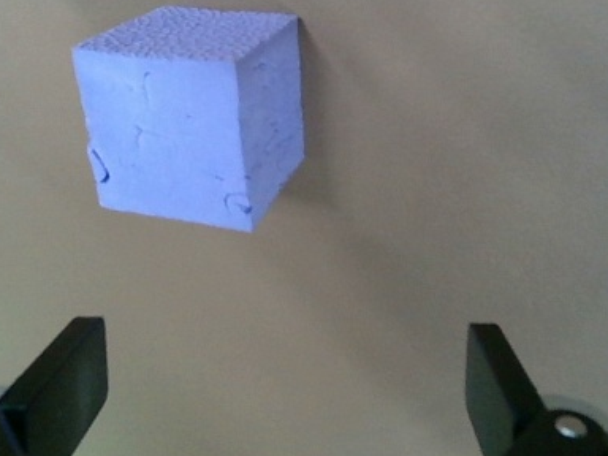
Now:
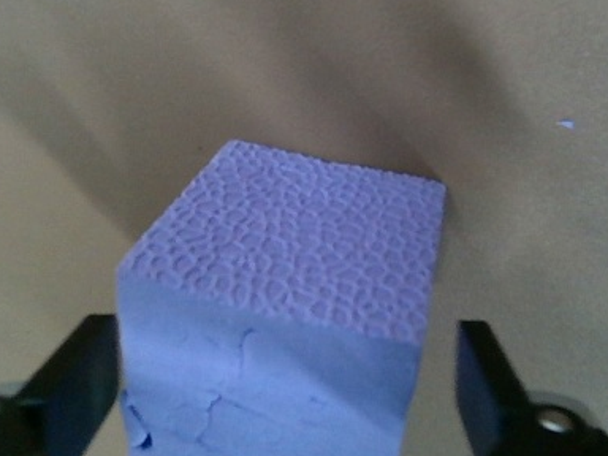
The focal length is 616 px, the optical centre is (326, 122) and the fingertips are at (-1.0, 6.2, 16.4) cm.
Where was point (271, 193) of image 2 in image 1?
[178, 23]
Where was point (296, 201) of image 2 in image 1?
[193, 25]
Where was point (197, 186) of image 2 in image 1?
[131, 22]
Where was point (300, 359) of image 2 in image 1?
[176, 88]
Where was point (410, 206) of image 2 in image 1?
[266, 23]
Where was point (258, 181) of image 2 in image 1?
[172, 19]
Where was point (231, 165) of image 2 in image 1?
[158, 14]
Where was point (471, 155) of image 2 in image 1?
out of view
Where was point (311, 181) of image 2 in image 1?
[207, 18]
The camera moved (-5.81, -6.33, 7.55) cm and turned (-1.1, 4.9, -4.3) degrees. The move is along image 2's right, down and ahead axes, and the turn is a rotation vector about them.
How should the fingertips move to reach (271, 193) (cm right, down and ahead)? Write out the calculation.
Same point in image 1: (178, 23)
Lens distortion: small
With the camera's turn undone = (178, 23) rotated by (1.1, -4.9, 4.3) degrees = (129, -5)
Shift in y = -5 - 193 = -198 px
Pixels from centre = -5 - 122 = -127 px
Depth = (focal length * move down - pixels from centre * move ahead) / shift = (616 * (-6.33) - (-127) * 7.55) / (-198) = (-3899.28 - (-958.85)) / (-198) = -2940.43 / (-198) = 14.9 cm
Right of the camera = (x - centre x) * depth / focal length = (271 - 326) * 14.9 / 616 = -1.3 cm
Down from the camera = (y - centre y) * depth / focal length = (193 - 122) * 14.9 / 616 = 1.7 cm
From the fingertips = (right, down, depth) - fingertips = (-1.3, 1.7, 14.9) - (-1.0, 6.2, 16.4) = (-0.3, -4.5, -1.5) cm
Between the fingers? no
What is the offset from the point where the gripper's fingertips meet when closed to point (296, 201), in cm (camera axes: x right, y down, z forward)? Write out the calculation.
Same point in image 1: (193, 25)
Lens distortion: small
With the camera's turn undone = (193, 25) rotated by (1.1, -4.9, 4.3) degrees = (145, -1)
Shift in y = -1 - 201 = -202 px
Pixels from centre = -1 - 122 = -123 px
Depth = (focal length * move down - pixels from centre * move ahead) / shift = (616 * (-6.33) - (-123) * 7.55) / (-202) = (-3899.28 - (-928.65)) / (-202) = -2970.63 / (-202) = 14.7 cm
Right of the camera = (x - centre x) * depth / focal length = (296 - 326) * 14.7 / 616 = -0.7 cm
Down from the camera = (y - centre y) * depth / focal length = (201 - 122) * 14.7 / 616 = 1.9 cm
From the fingertips = (right, down, depth) - fingertips = (-0.7, 1.9, 14.7) - (-1.0, 6.2, 16.4) = (0.3, -4.3, -1.7) cm
Between the fingers? no
